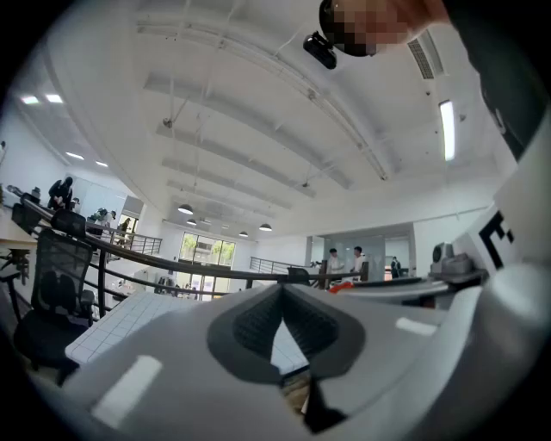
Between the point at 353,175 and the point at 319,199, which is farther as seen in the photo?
the point at 319,199

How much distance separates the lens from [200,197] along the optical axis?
15.658 feet

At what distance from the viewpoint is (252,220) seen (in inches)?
251.04

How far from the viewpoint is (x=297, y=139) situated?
2542mm

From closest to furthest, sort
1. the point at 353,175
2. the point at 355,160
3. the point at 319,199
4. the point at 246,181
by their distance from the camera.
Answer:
the point at 355,160
the point at 353,175
the point at 246,181
the point at 319,199

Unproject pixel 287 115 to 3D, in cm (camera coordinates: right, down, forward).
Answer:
(18.0, -194.9, 203.6)

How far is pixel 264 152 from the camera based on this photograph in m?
2.994

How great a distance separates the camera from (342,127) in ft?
6.538

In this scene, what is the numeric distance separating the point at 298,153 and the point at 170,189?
4.930m

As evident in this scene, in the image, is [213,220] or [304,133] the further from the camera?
[213,220]

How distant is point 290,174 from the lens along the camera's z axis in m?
3.767

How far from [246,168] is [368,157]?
3227mm

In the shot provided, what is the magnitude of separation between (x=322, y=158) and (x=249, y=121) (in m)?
1.938

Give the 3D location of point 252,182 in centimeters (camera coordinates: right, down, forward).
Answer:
(-83.8, -129.0, 425.2)

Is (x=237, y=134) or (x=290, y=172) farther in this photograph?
(x=290, y=172)

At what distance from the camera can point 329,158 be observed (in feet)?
9.719

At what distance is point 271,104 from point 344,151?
6.189 feet

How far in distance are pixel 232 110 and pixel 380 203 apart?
4612 millimetres

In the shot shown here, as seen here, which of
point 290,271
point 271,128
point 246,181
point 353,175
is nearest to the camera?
point 290,271

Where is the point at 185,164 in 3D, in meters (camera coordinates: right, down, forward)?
(-2.815, -1.723, 3.312)

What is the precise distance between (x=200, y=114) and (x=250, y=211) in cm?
412.2

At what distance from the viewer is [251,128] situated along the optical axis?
234.1cm

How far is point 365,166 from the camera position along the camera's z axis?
295.3 cm
